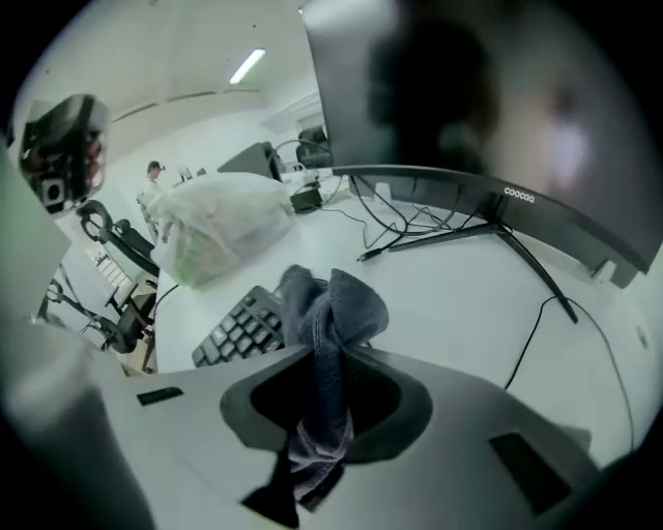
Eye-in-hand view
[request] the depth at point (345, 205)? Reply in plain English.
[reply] Roughly 42.3 cm.
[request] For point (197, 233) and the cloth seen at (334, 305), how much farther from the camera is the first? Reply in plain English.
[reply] About 10.6 cm.
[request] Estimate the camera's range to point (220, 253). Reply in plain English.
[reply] Roughly 25.0 cm.
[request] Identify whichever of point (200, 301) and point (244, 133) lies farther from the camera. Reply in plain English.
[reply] Probably point (244, 133).
